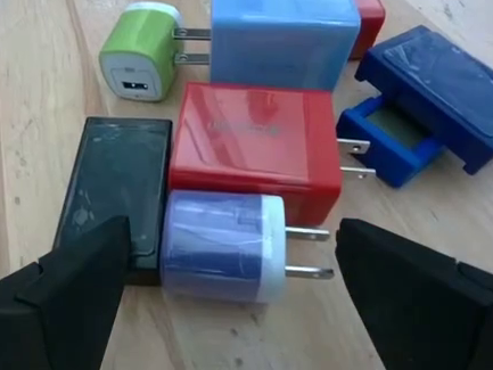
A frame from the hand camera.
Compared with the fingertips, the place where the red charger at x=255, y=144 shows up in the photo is higher.
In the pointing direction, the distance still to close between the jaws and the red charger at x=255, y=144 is 0.025 meters.
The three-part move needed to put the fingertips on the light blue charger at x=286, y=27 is 0.023 meters right, 0.056 meters up and 0.050 meters forward.
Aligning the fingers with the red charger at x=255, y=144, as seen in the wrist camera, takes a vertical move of 0.019 meters up.
